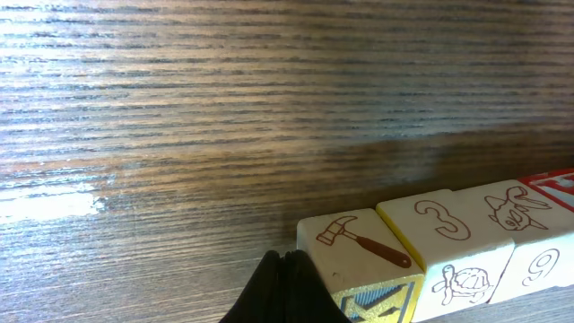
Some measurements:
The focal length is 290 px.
the hammer cube seen at (353, 244) depth (millimetres) = 89
the point at (50, 308) depth (millimetres) = 96
the point at (176, 101) depth (millimetres) = 74
the point at (290, 167) depth (millimetres) = 91
the point at (431, 231) depth (millimetres) = 91
the point at (214, 236) depth (millimetres) = 97
